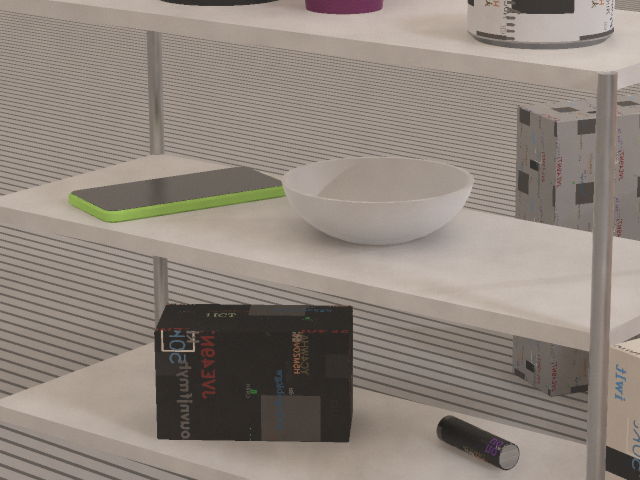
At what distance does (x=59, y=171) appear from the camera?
2.222 metres

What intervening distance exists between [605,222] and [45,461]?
0.465 meters

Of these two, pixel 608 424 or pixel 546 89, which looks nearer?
pixel 608 424

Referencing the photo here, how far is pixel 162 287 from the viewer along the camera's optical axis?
1629 millimetres

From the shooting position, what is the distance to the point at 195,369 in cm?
141.9

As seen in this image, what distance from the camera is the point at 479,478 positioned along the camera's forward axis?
136.4 cm

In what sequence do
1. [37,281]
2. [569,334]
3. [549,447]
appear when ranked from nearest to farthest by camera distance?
[569,334]
[549,447]
[37,281]

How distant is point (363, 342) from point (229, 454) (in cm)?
28.3

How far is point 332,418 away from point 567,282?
22.6 cm

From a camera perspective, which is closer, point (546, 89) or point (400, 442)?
point (400, 442)

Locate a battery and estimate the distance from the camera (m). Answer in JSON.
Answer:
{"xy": [478, 442], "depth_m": 1.387}

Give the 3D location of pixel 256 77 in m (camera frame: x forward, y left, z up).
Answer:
(2.702, 0.081, 0.207)

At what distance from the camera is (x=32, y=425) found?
4.869ft

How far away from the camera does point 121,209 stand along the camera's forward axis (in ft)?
4.634

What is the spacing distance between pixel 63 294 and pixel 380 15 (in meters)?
0.574

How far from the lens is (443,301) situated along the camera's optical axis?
4.058 ft

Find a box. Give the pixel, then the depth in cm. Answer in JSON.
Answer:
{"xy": [254, 372], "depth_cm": 141.7}

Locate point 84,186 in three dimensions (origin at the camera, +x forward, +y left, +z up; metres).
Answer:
(1.508, 0.167, 0.038)

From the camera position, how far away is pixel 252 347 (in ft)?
4.633
